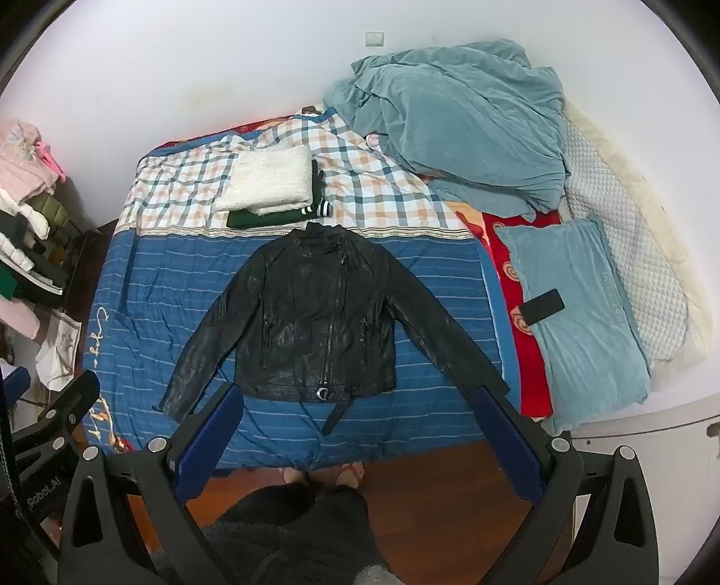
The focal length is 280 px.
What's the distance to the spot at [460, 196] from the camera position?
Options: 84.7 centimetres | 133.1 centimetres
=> 84.7 centimetres
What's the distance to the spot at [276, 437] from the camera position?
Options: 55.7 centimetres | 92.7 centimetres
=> 55.7 centimetres
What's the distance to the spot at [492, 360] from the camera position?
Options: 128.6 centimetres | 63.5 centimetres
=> 63.5 centimetres
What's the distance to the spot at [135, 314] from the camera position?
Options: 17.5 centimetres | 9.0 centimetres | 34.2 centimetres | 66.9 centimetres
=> 66.9 centimetres
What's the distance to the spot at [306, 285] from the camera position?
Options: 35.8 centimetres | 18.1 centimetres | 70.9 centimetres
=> 70.9 centimetres
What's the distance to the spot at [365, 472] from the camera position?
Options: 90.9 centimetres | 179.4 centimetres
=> 90.9 centimetres
